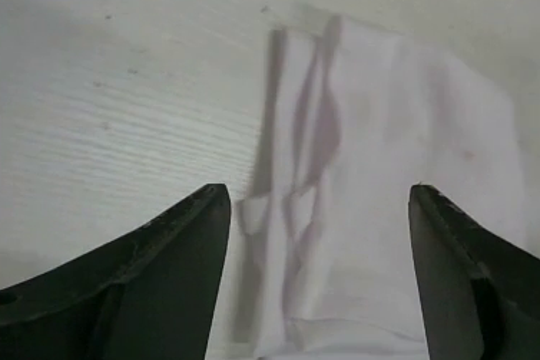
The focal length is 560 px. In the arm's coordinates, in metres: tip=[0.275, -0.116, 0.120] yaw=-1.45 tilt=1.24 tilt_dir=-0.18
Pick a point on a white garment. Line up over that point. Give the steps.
White garment: pixel (381, 114)
Where the gripper would land: (154, 225)
Offset right in the image: about 0.118 m
Offset up in the image: about 0.066 m
Image right, in the arm's axes = (cos(yaw), sin(yaw)) = (cos(-1.45), sin(-1.45)) = (0.121, -0.993)
Image up, in the arm's axes = (-sin(yaw), cos(yaw)) = (0.993, 0.121)
Move = offset right * image right + offset up * image up = 0.118 * (0.121, -0.993) + 0.066 * (0.993, 0.121) = (0.080, -0.109) m
Goal = tip + move = (0.275, -0.116) + (0.080, -0.109) = (0.355, -0.225) m
Distance to move = sqrt(0.080^2 + (-0.109)^2) = 0.135 m
Lined up before the move (within 0.02 m)? 0.135 >= 0.02, so no
